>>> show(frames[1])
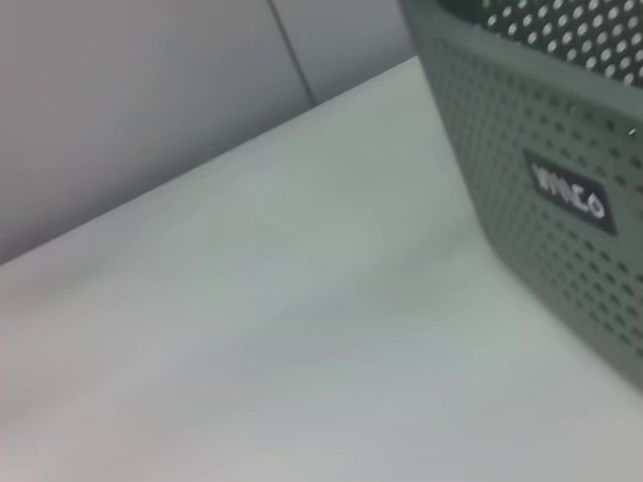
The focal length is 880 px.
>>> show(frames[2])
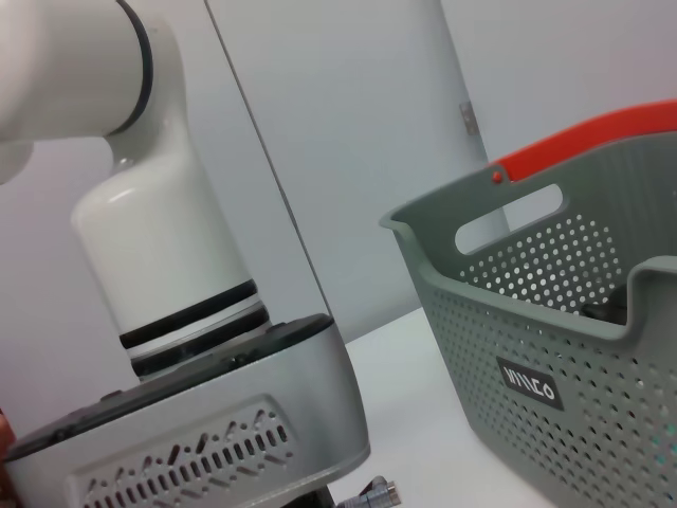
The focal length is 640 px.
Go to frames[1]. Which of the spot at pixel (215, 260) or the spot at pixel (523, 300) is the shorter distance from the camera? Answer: spot at pixel (523, 300)
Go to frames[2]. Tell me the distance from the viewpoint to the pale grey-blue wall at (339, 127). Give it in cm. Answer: 78.0
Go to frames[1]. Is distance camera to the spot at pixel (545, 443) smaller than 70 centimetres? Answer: Yes
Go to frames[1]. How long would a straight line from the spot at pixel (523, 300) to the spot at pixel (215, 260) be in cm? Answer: 23.7
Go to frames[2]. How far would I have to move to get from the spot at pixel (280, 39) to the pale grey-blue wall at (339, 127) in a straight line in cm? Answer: 12.0
